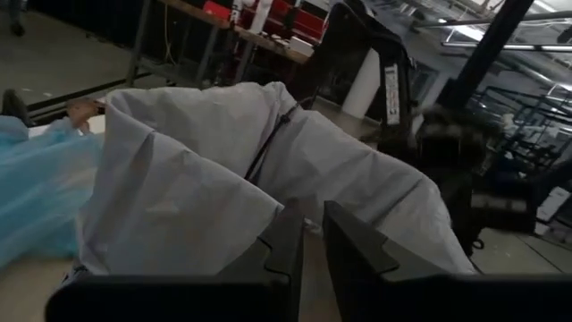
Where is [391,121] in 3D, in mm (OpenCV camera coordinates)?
(162, -66, 450)

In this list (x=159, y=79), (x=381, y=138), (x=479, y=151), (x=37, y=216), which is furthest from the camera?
(x=159, y=79)

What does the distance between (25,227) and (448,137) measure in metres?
0.442

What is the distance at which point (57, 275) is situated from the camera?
0.950 ft

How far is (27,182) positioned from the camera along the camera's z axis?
10.03 inches

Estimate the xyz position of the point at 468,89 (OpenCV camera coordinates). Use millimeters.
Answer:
(379, -154, 601)

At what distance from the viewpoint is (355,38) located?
1.577 feet

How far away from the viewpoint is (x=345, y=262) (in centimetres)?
7.8

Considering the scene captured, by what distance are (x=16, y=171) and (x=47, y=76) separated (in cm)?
297.5

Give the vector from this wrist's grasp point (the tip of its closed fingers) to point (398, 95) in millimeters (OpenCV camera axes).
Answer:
(162, -126, 342)

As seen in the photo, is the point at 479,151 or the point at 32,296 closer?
the point at 32,296

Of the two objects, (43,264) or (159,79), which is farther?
(159,79)

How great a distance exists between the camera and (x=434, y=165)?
1.195ft

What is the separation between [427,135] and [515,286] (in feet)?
1.203

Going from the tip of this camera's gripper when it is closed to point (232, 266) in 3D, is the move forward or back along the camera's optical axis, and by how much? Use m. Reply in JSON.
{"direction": "back", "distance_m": 0.048}

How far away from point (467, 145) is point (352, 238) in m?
0.336

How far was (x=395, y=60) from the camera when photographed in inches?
17.83

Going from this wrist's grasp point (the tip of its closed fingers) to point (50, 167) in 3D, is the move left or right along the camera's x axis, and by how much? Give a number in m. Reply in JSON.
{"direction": "left", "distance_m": 0.238}

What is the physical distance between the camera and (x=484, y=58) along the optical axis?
58.5cm

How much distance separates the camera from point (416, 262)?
2.44 inches

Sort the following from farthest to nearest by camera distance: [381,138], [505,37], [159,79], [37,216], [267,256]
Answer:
1. [159,79]
2. [505,37]
3. [381,138]
4. [37,216]
5. [267,256]

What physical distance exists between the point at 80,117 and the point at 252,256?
36.2cm

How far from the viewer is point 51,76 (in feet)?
8.165

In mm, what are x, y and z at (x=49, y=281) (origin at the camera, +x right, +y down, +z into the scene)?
(-234, 116, 282)

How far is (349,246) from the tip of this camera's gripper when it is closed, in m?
0.036

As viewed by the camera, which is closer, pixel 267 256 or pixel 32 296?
pixel 267 256

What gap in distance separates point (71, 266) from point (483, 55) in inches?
30.06
